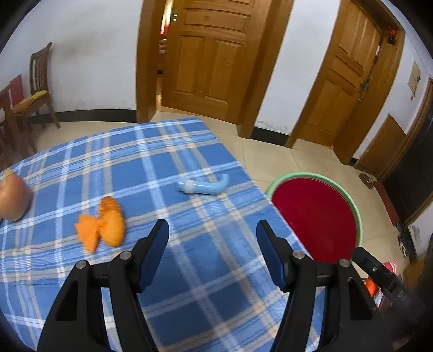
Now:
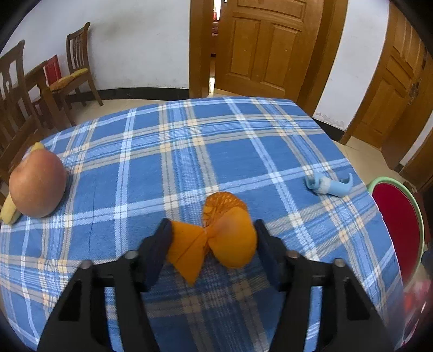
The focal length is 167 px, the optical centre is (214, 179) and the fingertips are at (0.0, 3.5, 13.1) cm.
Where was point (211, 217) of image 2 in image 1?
[102, 213]
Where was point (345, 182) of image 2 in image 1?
[216, 182]
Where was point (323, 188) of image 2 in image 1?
[186, 188]
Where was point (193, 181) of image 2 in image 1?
[99, 191]
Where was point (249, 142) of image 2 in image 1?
[140, 160]
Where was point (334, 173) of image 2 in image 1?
[214, 175]
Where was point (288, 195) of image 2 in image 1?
[159, 196]
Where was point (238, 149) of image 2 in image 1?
[131, 166]
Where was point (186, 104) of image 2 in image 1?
[105, 135]
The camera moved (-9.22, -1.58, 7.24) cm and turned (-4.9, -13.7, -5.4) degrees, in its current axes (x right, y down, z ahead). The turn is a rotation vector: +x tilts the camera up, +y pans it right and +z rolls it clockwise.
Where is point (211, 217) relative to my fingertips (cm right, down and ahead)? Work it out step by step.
Same point in image 1: (102, 213)
Lens distortion: too large to triangulate
Estimated depth ≈ 11.7 cm
Right of the camera = (x − centre x) × depth ÷ focal length = (211 − 214) × 11.7 ÷ 167 = -0.2 cm
Down from the camera = (y − centre y) × depth ÷ focal length = (217 − 179) × 11.7 ÷ 167 = 2.7 cm
Offset = (right, down, depth) − fingertips = (-0.2, 2.7, 11.7) − (0.0, 3.5, 13.1) = (-0.2, -0.8, -1.4) cm
Is that point where the fingertips would close? maybe
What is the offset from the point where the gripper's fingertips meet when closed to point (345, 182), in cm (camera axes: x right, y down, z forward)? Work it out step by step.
Same point in image 1: (216, 182)
Lens distortion: too large to triangulate
Estimated depth ≈ 15.1 cm
Right of the camera ≈ 15.3 cm
Down from the camera ≈ 0.4 cm
Offset = (right, down, depth) − fingertips = (15.3, 0.4, 15.1) − (0.0, 3.5, 13.1) = (15.3, -3.1, 2.0) cm
Is that point where the fingertips would close? no
